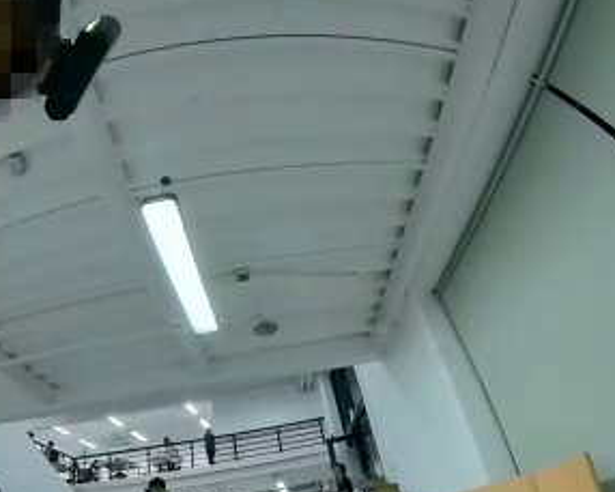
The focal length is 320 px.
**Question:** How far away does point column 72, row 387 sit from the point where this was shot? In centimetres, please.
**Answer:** The camera is 290.0 centimetres from point column 72, row 387.

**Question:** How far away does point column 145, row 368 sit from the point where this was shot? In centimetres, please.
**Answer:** The camera is 308.1 centimetres from point column 145, row 368.

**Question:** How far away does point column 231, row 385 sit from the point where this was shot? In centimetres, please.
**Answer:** The camera is 326.6 centimetres from point column 231, row 385.

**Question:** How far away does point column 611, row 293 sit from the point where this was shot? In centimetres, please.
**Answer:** The camera is 110.8 centimetres from point column 611, row 293.

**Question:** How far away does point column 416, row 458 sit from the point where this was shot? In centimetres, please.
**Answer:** The camera is 253.1 centimetres from point column 416, row 458.

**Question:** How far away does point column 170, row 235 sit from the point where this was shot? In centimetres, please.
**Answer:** The camera is 172.5 centimetres from point column 170, row 235.

